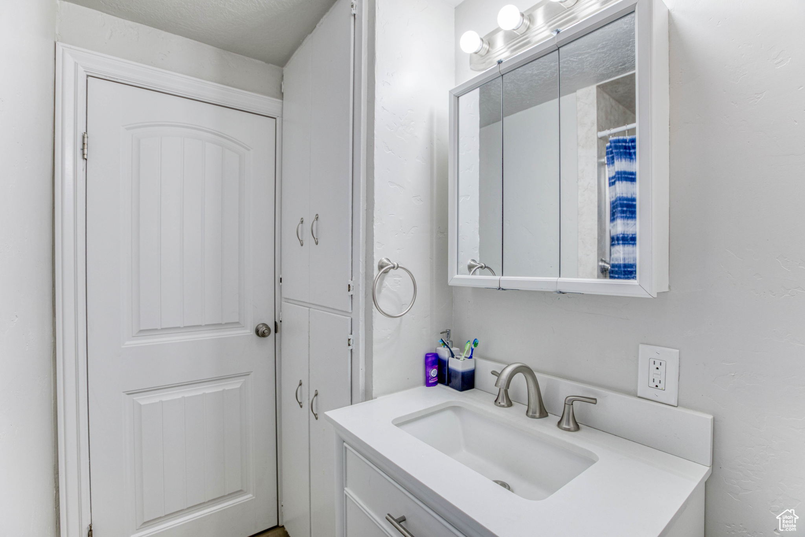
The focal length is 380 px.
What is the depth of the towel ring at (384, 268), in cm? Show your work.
Opposite edges: (388, 258), (388, 317)
Physical size ≈ 17.9 cm
Size in the image = 317 - 258 = 59 px
Distance from the camera = focal length · physical size / size in the image = 380 · 17.9 / 59 = 115.3 cm
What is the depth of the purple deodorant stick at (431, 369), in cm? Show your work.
Opposite edges: (431, 352), (431, 386)
Physical size ≈ 11.1 cm
Size in the image = 386 - 352 = 34 px
Distance from the camera = focal length · physical size / size in the image = 380 · 11.1 / 34 = 124.1 cm
